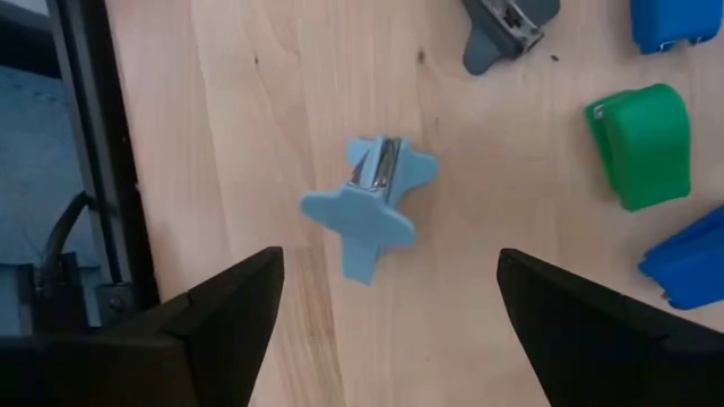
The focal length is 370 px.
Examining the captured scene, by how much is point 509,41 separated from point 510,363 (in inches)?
4.96

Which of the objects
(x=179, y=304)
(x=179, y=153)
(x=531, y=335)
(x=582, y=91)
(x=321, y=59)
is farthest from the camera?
(x=179, y=153)

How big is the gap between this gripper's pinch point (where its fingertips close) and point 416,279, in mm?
49

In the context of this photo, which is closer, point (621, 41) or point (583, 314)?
point (583, 314)

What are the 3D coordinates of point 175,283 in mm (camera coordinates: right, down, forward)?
(-94, 40, 185)

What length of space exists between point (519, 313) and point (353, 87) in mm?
104

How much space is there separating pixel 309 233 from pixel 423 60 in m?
0.086

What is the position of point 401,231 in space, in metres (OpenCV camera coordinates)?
(0.012, 0.008, 0.110)

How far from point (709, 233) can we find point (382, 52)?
0.129 m

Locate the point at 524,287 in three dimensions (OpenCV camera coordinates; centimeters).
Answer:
(4.1, 2.1, 9.1)

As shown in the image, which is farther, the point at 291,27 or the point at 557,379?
the point at 291,27

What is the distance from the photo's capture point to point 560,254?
5.52 inches

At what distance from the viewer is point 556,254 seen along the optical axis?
0.462ft

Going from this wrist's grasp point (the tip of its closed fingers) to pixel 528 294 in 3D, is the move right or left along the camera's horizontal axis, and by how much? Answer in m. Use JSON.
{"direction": "right", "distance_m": 0.031}

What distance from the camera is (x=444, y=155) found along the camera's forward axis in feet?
0.476

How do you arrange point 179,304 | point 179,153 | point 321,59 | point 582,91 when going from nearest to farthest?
1. point 179,304
2. point 582,91
3. point 321,59
4. point 179,153

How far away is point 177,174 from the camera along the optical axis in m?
0.176

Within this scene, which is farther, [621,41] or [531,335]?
[621,41]

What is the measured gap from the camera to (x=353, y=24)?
0.480ft

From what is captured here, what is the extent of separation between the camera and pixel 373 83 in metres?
0.148

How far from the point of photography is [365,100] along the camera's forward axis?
149 millimetres

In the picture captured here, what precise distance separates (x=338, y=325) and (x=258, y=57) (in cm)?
12.3

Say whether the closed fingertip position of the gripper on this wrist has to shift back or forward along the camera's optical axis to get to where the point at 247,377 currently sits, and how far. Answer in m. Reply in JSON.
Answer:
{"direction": "back", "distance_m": 0.028}

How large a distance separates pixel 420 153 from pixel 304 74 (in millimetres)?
59

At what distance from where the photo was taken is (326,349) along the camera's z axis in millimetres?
169

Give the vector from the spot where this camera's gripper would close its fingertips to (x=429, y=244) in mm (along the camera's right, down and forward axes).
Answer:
(17, -2, 42)

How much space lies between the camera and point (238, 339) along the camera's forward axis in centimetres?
7.6
